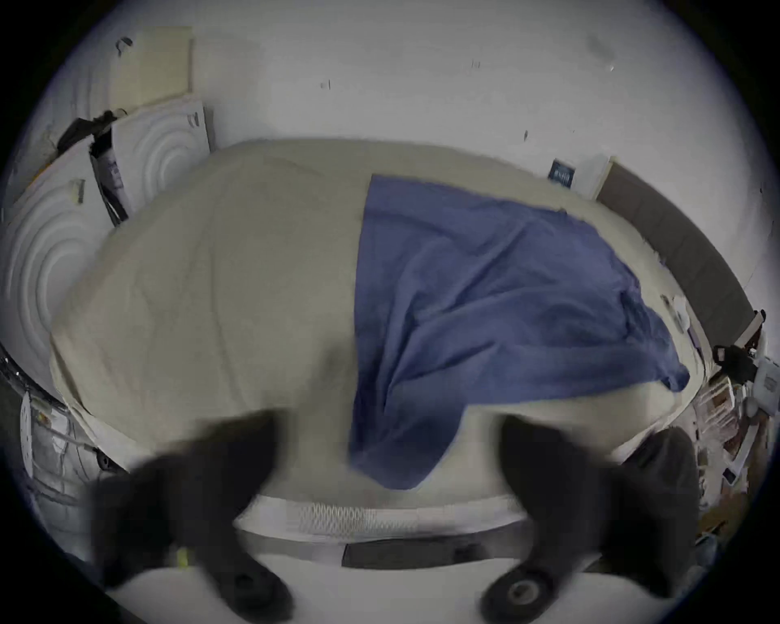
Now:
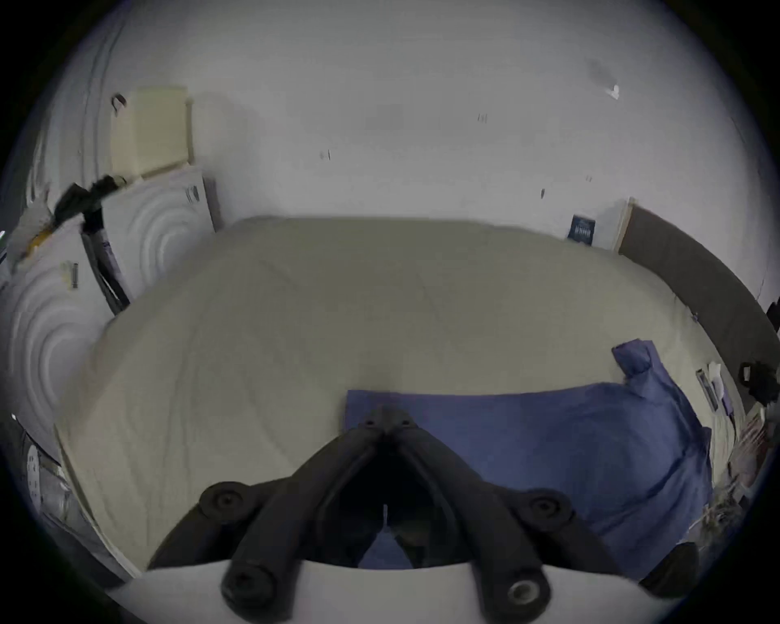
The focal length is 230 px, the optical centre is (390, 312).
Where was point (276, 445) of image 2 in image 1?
[305, 238]
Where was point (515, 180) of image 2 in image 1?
[499, 120]
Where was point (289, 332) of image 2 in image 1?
[309, 187]
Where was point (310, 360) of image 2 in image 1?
[330, 198]
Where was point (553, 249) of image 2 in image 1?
[527, 176]
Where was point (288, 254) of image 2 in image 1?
[295, 155]
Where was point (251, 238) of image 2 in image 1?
[254, 151]
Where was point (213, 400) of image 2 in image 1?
[243, 226]
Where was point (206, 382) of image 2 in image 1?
[235, 220]
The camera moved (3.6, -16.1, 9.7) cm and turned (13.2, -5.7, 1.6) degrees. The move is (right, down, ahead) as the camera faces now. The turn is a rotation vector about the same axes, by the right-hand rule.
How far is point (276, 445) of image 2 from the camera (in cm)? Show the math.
In image 1: (305, 238)
Lens distortion: too large to triangulate
Depth ≈ 19.0 cm
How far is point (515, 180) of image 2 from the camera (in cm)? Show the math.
In image 1: (499, 120)
Lens distortion: too large to triangulate
Depth ≈ 79.0 cm
